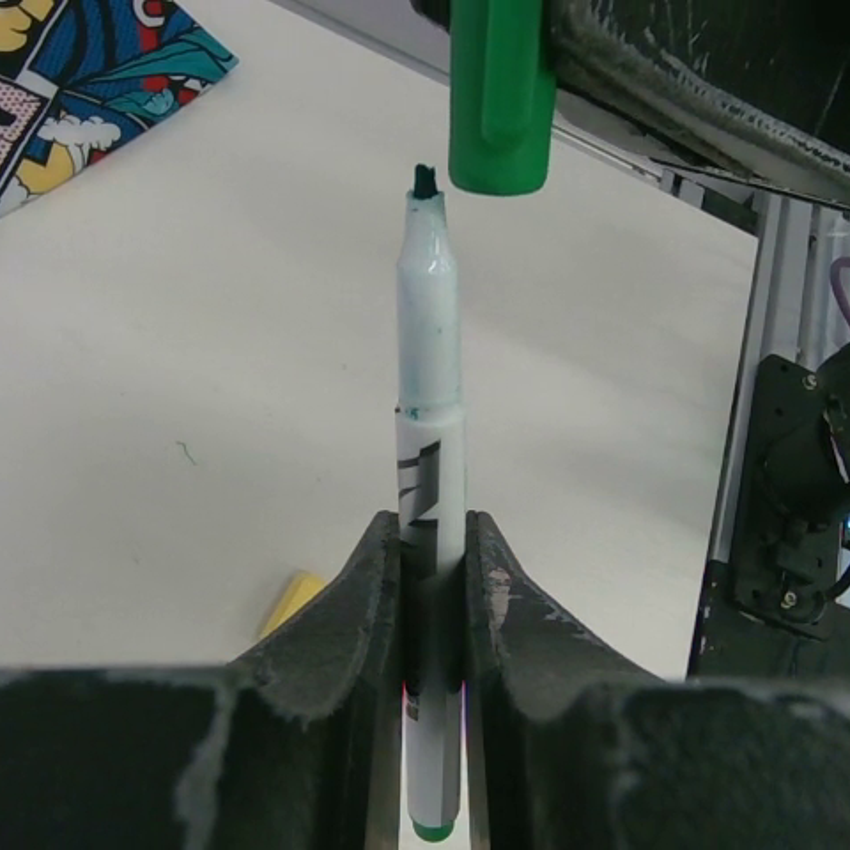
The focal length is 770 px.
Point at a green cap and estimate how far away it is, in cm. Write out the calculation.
Location: (498, 45)
Opposite edges: (453, 96), (555, 97)
Size in pixels = √((555 - 453)² + (97 - 96)²) = 102 px
Real size ≈ 1.0 cm
Distance = focal length × real size / size in pixels = 770 × 1.0 / 102 = 7.5 cm
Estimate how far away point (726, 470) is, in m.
0.508
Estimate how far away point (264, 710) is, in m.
0.033
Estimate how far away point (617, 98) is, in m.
0.082
